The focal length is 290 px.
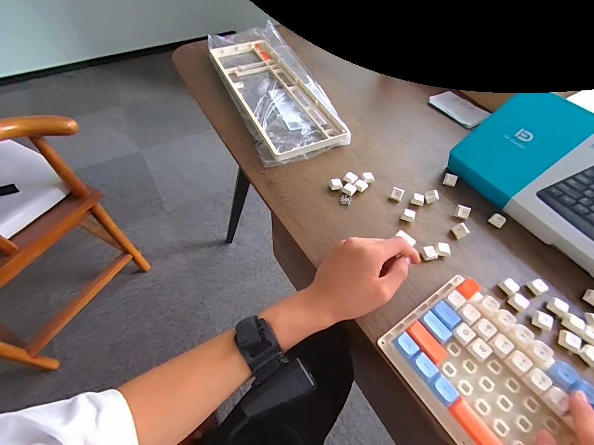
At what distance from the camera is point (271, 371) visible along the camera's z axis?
0.941ft

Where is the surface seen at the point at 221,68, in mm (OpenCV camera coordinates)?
(-171, -346, 644)

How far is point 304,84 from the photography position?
0.607m

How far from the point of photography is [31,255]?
0.736 meters

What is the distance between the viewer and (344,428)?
873 mm

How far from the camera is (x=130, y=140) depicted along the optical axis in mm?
1599

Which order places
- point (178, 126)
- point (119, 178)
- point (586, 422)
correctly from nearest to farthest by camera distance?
point (586, 422)
point (119, 178)
point (178, 126)

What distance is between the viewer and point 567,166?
0.383 m

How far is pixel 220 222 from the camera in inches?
52.00

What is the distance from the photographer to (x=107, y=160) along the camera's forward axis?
4.795ft

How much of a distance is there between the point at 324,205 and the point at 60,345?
44.42 inches

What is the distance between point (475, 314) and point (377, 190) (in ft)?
0.716

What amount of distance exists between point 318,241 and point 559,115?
0.382 m

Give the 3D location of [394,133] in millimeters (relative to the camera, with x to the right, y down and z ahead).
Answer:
(185, -168, 541)

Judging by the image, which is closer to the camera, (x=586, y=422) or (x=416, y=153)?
(x=586, y=422)

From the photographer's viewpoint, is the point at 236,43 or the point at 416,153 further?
the point at 236,43

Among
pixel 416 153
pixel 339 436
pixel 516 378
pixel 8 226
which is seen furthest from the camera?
pixel 339 436

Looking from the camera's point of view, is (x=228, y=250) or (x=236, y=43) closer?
(x=236, y=43)

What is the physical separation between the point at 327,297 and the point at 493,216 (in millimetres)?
293

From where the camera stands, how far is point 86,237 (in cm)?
118.4

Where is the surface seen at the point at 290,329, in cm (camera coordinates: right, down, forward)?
(-0.7, 11.0, 29.6)

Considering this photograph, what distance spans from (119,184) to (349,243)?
4.742 ft

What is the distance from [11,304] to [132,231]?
0.457m
